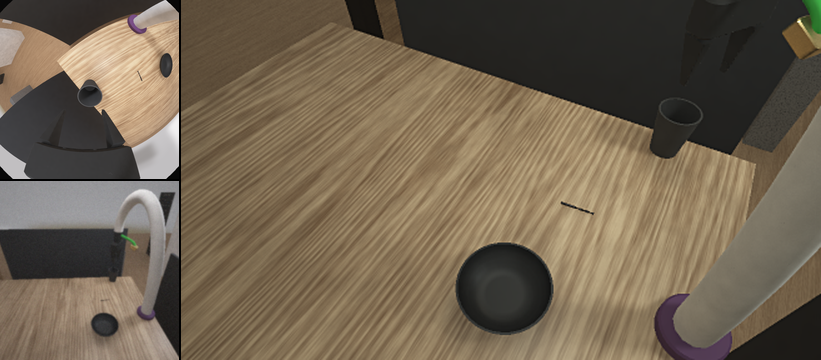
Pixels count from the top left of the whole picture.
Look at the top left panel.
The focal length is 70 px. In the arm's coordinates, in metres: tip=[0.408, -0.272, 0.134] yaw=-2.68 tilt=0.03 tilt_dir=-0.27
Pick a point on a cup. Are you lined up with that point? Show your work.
Cup: at (89, 94)
Spot straight below the gripper: (86, 85)
Gap right in the image: about 0.013 m
Gap up in the image: about -0.028 m
Image right, in the arm's axes = (cos(yaw), sin(yaw)) = (cos(-2.68), sin(-2.68)) = (-0.895, -0.445)
Image up, in the arm's axes = (-sin(yaw), cos(yaw)) = (0.445, -0.895)
Move = gap right * image right + gap up * image up = 0.013 * (-0.895, -0.445) + (-0.028) * (0.445, -0.895) = (-0.024, 0.019) m
Target = tip + move = (0.408, -0.272) + (-0.024, 0.019) = (0.384, -0.253) m
Distance to move = sqrt((-0.024)^2 + 0.019^2) = 0.031 m
Lined up (within 0.02 m)? 0.031 >= 0.02, so no
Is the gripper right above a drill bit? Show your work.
Drill bit: at (139, 76)
Spot straight below the gripper: (86, 85)
Gap right in the image: about 0.231 m
Gap up in the image: about 0.047 m
Image right, in the arm's axes = (cos(yaw), sin(yaw)) = (cos(-2.68), sin(-2.68)) = (-0.895, -0.445)
Image up, in the arm's axes = (-sin(yaw), cos(yaw)) = (0.445, -0.895)
Move = gap right * image right + gap up * image up = 0.231 * (-0.895, -0.445) + 0.047 * (0.445, -0.895) = (-0.186, -0.145) m
Target = tip + move = (0.408, -0.272) + (-0.186, -0.145) = (0.222, -0.417) m
Distance to move = sqrt((-0.186)^2 + (-0.145)^2) = 0.236 m
Lined up (within 0.02 m)? 0.236 >= 0.02, so no
